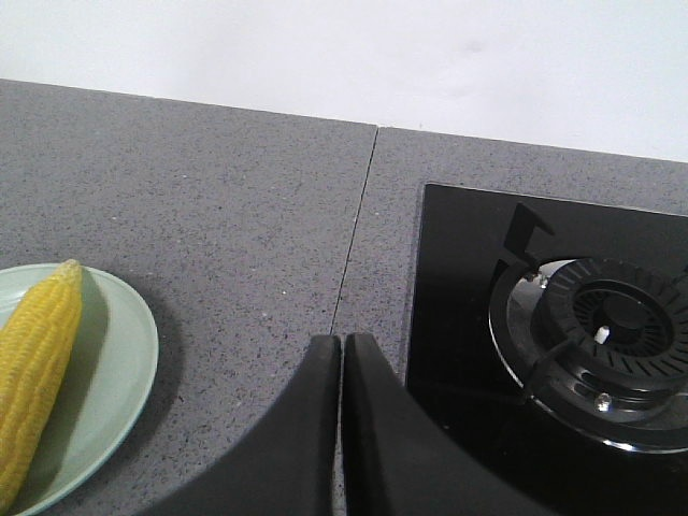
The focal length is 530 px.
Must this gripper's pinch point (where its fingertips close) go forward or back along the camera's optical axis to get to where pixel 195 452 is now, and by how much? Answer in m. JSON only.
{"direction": "forward", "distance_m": 0.219}

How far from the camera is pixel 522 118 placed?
596 mm

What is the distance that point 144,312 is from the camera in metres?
0.386

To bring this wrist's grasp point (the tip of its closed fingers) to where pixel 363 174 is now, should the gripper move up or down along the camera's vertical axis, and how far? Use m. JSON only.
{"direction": "up", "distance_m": 0.099}

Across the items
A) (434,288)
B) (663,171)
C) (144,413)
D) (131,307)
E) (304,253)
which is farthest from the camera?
(663,171)

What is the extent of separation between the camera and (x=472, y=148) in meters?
0.602

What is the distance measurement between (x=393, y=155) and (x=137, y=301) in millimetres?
317

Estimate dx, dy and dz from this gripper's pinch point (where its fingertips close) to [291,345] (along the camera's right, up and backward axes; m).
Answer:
(-0.040, -0.050, -0.280)

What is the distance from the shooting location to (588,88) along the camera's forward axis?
1.833 feet

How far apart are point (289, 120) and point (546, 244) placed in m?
0.324

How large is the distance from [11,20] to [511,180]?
59.4 centimetres

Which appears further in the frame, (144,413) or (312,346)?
(144,413)

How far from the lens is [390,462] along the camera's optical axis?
7.1cm

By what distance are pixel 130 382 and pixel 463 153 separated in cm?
41.3

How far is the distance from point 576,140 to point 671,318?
273mm

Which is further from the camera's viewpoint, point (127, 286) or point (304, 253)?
point (304, 253)

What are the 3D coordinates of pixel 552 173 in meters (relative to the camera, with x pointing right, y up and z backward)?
(0.223, 0.071, -0.575)

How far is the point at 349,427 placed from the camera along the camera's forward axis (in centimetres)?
10.6

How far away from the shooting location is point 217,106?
0.644 m

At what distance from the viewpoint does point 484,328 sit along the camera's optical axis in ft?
1.353

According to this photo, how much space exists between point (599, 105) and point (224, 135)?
40.9cm

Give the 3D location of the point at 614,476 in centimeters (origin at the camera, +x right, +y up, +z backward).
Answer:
(16.8, -14.8, -33.3)

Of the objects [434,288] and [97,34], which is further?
[97,34]

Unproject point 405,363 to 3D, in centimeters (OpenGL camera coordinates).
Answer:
(4.5, -9.2, -39.2)

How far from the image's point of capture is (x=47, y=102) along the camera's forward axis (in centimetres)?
63.7

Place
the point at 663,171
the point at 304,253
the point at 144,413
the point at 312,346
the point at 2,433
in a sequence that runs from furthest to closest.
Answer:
the point at 663,171
the point at 304,253
the point at 144,413
the point at 2,433
the point at 312,346

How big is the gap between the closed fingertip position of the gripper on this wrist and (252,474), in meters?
0.055
